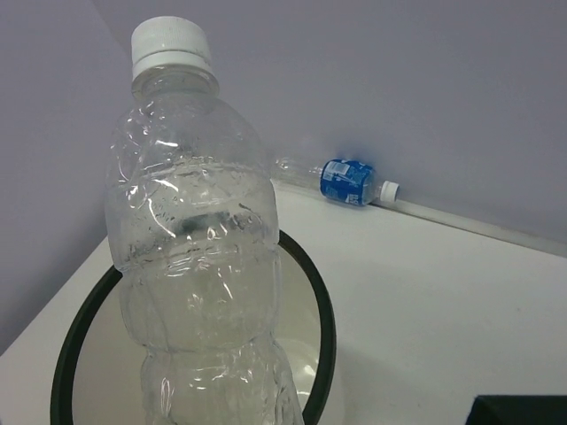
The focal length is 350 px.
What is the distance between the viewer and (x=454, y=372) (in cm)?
36.4

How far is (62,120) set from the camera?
1.793 ft

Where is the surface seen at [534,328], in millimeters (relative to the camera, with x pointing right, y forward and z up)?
(265, 361, -122)

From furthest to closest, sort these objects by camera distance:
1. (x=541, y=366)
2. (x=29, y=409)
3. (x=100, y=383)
(x=29, y=409) → (x=541, y=366) → (x=100, y=383)

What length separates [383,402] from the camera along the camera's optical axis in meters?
0.371

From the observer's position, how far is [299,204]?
0.540 meters

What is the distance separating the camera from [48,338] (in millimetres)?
559

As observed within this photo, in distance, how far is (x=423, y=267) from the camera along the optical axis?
1.409 feet

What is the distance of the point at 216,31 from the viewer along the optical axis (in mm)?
507

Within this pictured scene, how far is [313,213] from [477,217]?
223 mm

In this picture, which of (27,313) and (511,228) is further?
(27,313)

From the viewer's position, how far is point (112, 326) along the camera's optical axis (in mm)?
248

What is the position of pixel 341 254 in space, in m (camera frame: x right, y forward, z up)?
(0.081, 0.474, -0.059)

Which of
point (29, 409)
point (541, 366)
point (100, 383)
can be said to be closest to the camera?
point (100, 383)

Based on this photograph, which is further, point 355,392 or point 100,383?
point 355,392

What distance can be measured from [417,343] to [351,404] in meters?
0.100

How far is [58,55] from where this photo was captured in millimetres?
515

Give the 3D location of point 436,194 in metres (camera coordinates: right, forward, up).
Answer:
(0.216, 0.486, 0.024)

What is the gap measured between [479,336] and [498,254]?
3.99 inches

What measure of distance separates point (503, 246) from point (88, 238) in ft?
2.188

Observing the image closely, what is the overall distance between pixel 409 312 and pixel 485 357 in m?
0.086

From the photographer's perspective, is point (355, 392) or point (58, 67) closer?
point (355, 392)

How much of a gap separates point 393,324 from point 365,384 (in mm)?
75
